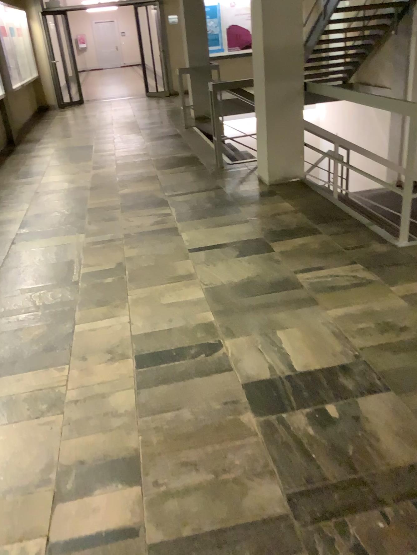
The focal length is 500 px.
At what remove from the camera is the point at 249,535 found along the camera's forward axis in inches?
59.3

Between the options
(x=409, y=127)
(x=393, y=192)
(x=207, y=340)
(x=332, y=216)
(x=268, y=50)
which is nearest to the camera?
(x=207, y=340)

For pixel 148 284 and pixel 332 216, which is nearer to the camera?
pixel 148 284

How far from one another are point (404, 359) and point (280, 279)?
980 mm

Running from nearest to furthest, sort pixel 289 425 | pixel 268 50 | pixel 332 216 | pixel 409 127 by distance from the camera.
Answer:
pixel 289 425 → pixel 409 127 → pixel 332 216 → pixel 268 50

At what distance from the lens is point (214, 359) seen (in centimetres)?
235

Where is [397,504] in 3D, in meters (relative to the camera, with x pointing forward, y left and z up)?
(1.55, -0.59, -0.71)

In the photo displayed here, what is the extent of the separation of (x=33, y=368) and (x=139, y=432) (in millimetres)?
759

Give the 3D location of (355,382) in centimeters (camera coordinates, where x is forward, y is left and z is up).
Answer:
(210, -62, -44)

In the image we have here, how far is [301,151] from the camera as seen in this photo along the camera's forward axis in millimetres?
4774

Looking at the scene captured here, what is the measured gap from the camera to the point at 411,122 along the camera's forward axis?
302cm

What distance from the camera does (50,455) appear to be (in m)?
1.89

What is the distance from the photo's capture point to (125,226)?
414cm

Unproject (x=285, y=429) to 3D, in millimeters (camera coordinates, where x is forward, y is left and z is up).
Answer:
(1890, -290, -579)

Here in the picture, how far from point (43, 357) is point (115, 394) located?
1.78ft

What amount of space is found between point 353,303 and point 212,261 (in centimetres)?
104

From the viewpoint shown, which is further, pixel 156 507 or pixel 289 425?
pixel 289 425

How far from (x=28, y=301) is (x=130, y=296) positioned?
0.64 meters

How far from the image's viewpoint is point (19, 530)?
1594mm

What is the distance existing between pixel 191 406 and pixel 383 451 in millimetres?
760

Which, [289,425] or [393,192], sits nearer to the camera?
[289,425]

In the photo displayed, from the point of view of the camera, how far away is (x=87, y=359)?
2445mm

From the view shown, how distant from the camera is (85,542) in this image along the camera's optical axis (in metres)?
1.54
